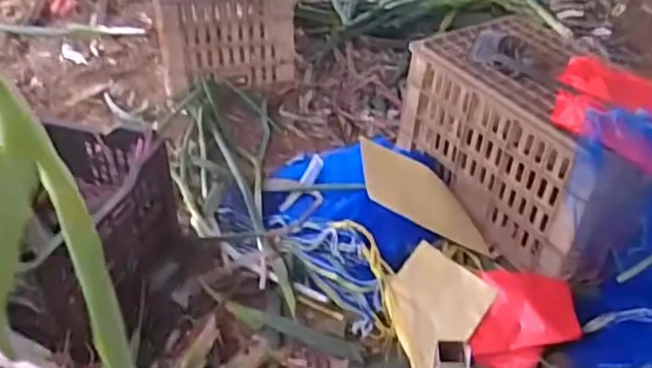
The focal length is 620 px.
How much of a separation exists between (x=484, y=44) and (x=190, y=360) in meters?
0.787

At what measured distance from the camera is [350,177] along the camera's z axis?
48.73 inches

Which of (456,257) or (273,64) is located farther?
(273,64)

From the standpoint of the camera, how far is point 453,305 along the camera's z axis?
1.060 m

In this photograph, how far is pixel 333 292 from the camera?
43.81 inches

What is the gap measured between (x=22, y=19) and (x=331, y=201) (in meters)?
1.309

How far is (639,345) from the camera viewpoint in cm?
96.2

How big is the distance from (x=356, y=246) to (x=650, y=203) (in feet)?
1.655

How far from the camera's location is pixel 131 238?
3.489 ft

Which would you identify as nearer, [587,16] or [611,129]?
[611,129]

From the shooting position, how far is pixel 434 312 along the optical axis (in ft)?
3.470

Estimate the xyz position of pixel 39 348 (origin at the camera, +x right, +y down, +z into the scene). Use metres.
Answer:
(-0.385, 0.221, 0.866)

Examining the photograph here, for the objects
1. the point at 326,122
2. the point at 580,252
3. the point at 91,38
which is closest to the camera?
the point at 580,252

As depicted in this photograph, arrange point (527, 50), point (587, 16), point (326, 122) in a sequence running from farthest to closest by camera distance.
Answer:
point (587, 16) > point (326, 122) > point (527, 50)

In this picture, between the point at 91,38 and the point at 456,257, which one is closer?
the point at 456,257

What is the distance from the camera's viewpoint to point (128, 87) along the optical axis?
165.6 centimetres

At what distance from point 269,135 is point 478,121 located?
1.764ft

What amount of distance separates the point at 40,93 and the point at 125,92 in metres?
0.199

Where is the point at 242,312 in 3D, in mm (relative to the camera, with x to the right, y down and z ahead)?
(-145, 224, 1101)

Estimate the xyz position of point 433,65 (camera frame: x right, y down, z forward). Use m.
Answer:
(0.211, -0.232, 1.197)

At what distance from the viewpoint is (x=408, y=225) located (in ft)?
3.610

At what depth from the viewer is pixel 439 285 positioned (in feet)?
3.530
